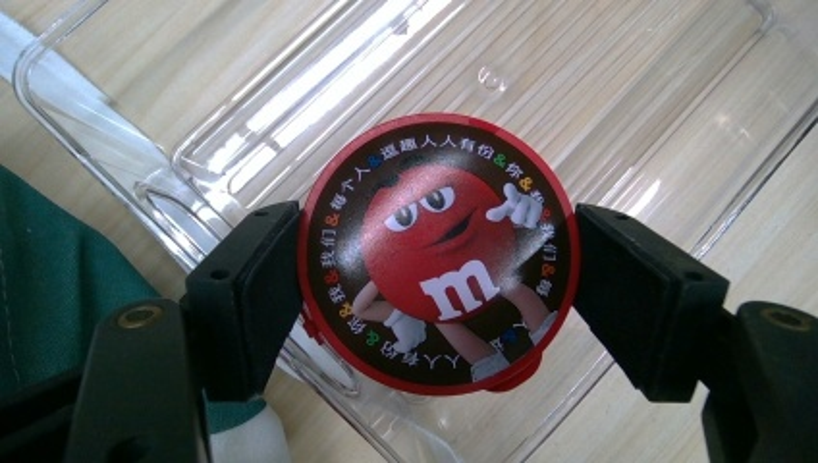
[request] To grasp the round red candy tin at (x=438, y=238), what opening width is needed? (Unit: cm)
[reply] The round red candy tin at (x=438, y=238) has a width of 5.8 centimeters.
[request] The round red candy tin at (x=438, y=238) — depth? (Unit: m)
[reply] Along the camera's viewing axis, the round red candy tin at (x=438, y=238) is 0.085 meters out.
